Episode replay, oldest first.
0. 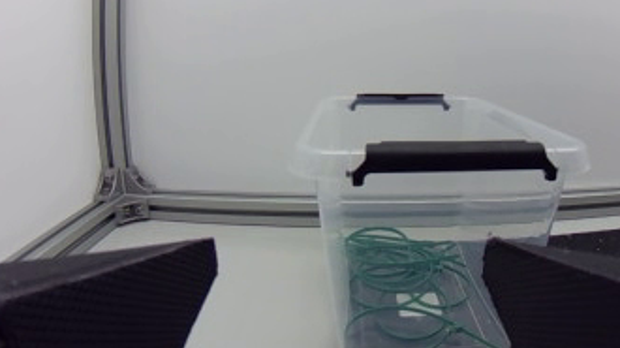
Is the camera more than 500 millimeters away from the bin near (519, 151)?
no

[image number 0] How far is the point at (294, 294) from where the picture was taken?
approx. 436 millimeters

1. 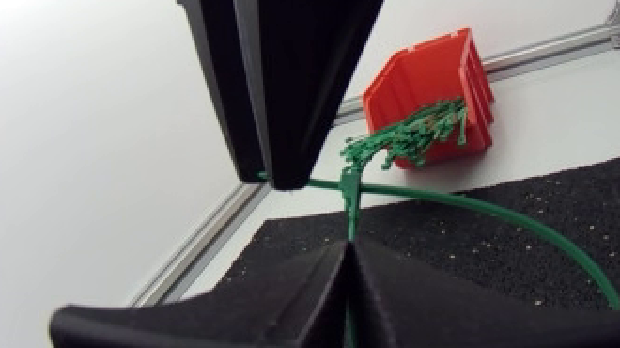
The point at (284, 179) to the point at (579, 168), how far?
approx. 386 millimeters

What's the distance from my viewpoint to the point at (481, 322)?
approx. 46 millimeters

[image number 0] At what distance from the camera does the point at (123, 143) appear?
approx. 631 millimeters

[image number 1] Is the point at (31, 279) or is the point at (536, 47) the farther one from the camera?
the point at (536, 47)

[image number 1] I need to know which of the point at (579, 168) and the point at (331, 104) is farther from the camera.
the point at (579, 168)

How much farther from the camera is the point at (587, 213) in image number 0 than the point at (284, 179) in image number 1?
454 millimeters

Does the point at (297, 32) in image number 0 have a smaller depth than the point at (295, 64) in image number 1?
no

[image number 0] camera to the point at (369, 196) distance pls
approx. 247 millimeters

